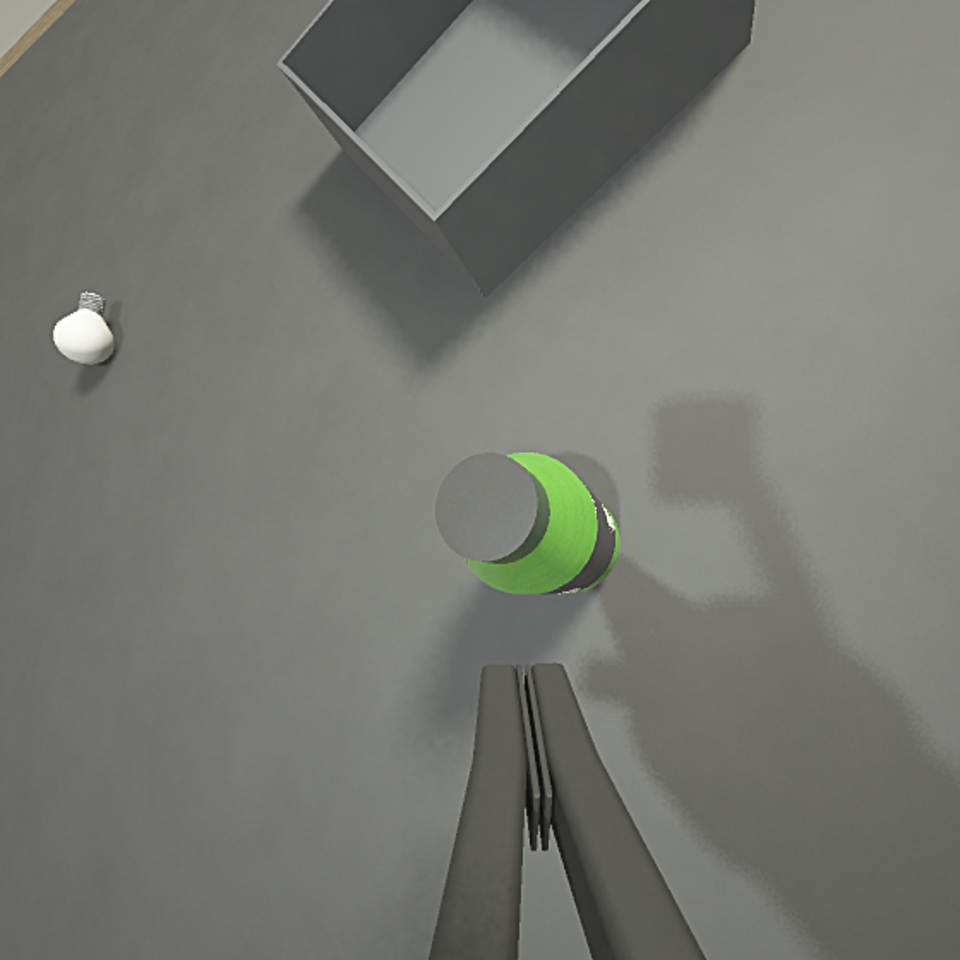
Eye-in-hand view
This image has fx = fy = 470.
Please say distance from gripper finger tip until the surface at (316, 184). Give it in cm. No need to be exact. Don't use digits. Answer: thirty-nine centimetres
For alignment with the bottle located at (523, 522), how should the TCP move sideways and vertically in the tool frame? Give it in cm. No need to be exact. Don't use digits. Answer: right by zero centimetres, then up by two centimetres
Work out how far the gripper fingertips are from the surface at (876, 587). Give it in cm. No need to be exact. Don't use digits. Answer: sixteen centimetres
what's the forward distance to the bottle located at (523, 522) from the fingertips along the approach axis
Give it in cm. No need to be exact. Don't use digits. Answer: four centimetres
